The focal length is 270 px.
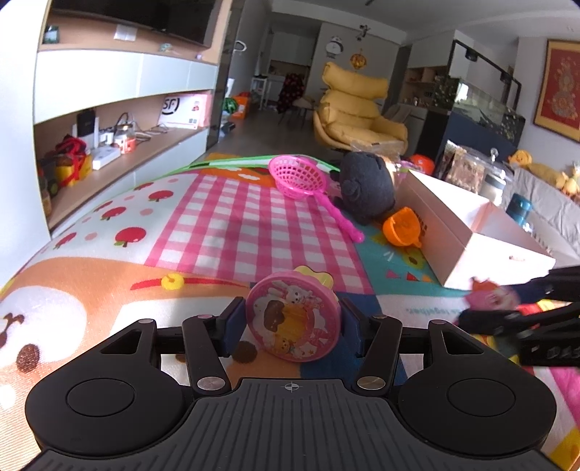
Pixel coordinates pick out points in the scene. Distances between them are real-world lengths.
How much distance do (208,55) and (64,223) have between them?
1692 mm

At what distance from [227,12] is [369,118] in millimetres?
1507

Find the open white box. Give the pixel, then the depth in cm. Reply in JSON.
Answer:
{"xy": [471, 232], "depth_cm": 22.0}

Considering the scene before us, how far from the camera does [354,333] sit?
0.341 ft

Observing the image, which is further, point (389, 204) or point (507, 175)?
point (507, 175)

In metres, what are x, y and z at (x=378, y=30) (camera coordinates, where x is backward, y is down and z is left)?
(-3.909, -4.054, -1.694)

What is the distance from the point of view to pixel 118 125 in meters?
1.103

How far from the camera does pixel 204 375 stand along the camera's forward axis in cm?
6.3

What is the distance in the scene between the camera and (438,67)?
295.7 centimetres

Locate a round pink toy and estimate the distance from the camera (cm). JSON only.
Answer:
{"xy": [293, 321], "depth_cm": 13.1}

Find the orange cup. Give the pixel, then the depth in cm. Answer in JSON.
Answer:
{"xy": [402, 226], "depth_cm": 30.3}

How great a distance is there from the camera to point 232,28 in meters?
1.717

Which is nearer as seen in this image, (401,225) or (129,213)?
(129,213)

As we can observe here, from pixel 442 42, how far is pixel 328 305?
14.942ft

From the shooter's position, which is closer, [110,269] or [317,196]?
[110,269]

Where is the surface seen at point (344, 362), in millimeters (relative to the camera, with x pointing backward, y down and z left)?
(-157, 78, -33)

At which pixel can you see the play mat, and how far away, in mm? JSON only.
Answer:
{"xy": [236, 225], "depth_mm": 263}

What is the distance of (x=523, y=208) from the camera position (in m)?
0.465

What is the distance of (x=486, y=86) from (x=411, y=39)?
2.274 metres

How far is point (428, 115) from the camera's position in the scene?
217.6 centimetres

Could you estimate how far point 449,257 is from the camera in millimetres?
248
